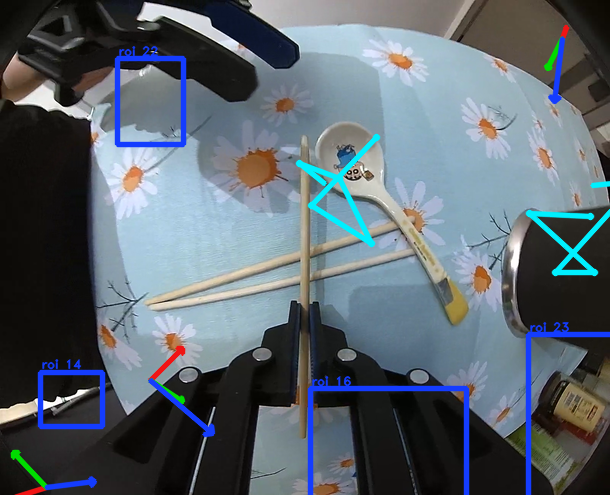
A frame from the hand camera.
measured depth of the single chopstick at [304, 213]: 132 millimetres
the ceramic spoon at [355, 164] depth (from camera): 136 millimetres
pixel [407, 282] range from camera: 139 millimetres
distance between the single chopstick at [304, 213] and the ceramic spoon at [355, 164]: 46 millimetres
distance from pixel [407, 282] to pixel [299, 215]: 81 millimetres
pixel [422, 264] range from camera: 139 millimetres
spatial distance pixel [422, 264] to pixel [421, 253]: 9 millimetres
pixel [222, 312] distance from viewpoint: 142 millimetres
